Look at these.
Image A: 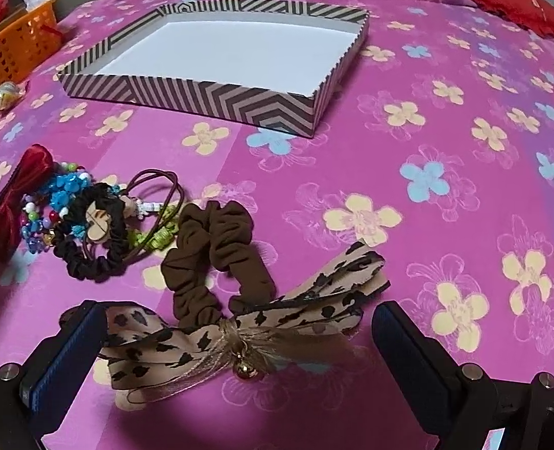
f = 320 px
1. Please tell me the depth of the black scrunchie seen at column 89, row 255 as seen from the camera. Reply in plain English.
It's about 17.3cm away.
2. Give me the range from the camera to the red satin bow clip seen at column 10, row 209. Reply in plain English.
Roughly 18.5cm.
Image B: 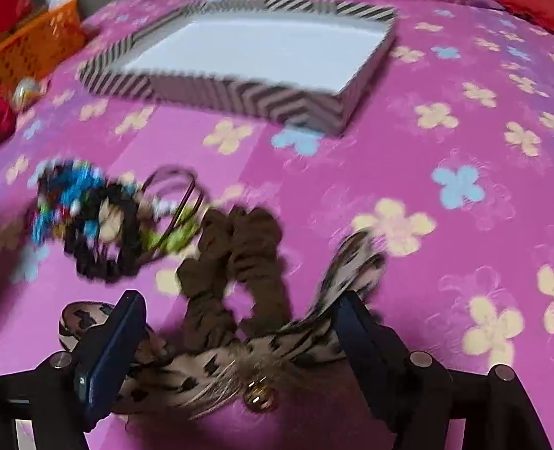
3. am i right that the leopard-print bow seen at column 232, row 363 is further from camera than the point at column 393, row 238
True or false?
False.
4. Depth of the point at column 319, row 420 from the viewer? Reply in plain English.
I'd say 11.4cm.
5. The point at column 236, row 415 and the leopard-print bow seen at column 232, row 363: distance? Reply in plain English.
About 2.8cm.
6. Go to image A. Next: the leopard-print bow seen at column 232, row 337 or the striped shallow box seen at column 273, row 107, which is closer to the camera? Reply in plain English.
The leopard-print bow is closer.
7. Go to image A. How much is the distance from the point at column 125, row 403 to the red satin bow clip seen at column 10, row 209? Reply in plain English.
roughly 18.1cm
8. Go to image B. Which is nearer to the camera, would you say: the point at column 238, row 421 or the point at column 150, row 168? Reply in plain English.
The point at column 238, row 421 sits closer.
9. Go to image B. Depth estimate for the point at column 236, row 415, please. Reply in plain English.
It's roughly 11.8cm from the lens.
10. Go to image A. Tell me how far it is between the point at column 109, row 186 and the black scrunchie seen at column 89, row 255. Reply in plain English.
Roughly 4.7cm in a straight line.
